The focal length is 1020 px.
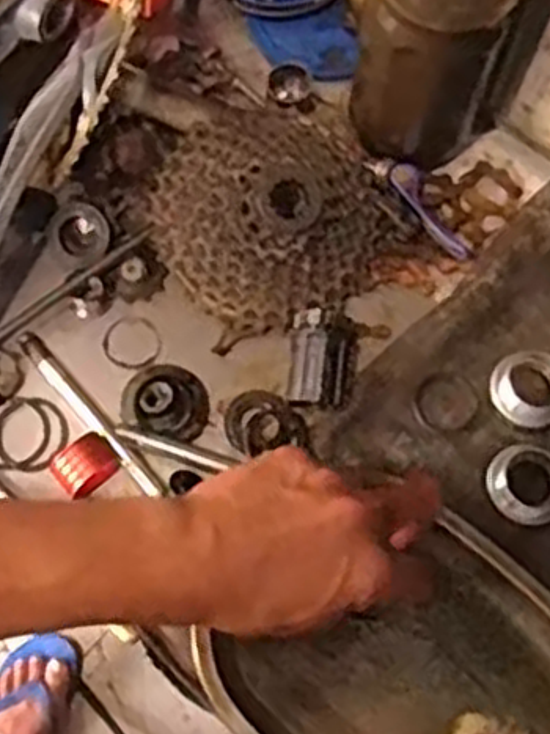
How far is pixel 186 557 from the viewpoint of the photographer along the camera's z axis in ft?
1.468

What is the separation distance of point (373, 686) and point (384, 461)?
11.8 centimetres

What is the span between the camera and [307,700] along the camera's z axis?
0.554m

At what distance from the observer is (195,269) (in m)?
0.576

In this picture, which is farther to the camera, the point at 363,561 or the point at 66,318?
the point at 66,318

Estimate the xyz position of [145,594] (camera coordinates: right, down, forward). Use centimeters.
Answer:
(-5.6, 9.8, 44.2)

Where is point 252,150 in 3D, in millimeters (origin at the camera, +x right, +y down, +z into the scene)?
(-13, -123, 570)

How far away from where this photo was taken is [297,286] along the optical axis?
0.581m

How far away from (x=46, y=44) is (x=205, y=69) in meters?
0.108

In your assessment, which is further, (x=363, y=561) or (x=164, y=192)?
(x=164, y=192)

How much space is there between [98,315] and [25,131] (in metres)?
0.115

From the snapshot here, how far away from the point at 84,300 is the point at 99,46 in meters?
0.146

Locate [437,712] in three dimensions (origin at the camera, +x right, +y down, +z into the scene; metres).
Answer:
(0.084, 0.178, 0.541)

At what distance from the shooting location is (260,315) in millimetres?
587

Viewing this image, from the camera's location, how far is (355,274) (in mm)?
596

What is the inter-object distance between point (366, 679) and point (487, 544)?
9.7 centimetres

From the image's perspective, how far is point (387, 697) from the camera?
0.549 meters

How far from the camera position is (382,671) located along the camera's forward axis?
0.553m

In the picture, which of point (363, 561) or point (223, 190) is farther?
point (223, 190)

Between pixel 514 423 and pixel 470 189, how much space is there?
146mm

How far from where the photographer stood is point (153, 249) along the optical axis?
59.3 cm
